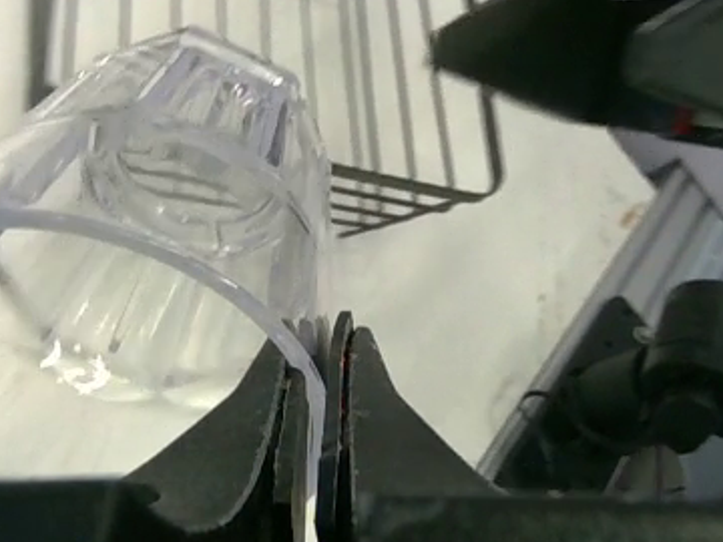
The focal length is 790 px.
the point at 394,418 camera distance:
9.8 cm
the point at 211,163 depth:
13.4 cm
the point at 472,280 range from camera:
55.5 cm
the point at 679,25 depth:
18.6 cm
